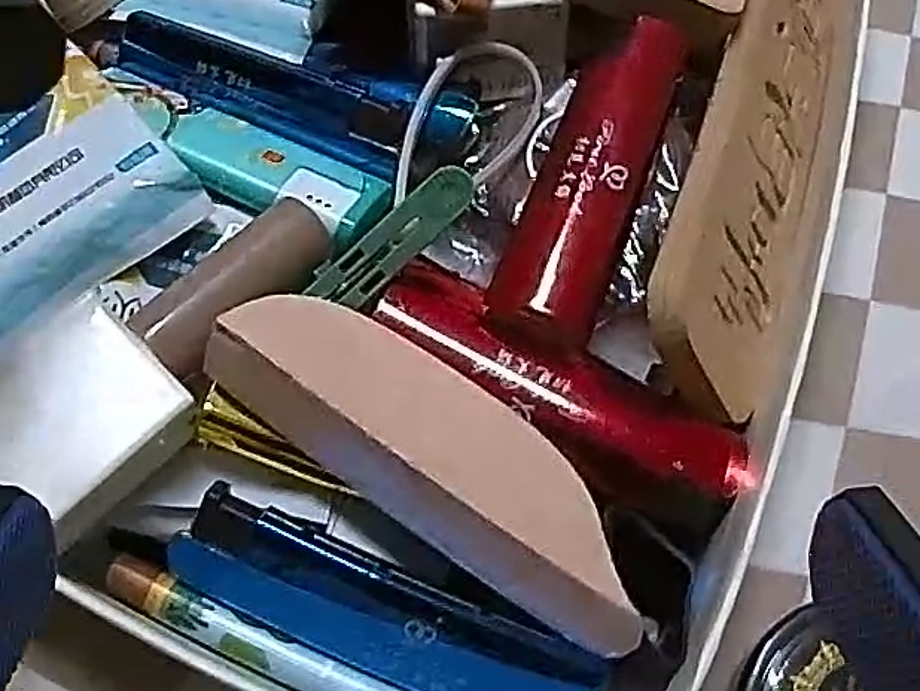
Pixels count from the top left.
Query: Planning a pinch grasp on the red tube at (557,262): how wide is it? Round it.
Result: ~1 inch
Query: Find the depth of the red tube at (557,262). Round it.
Result: ~7 inches
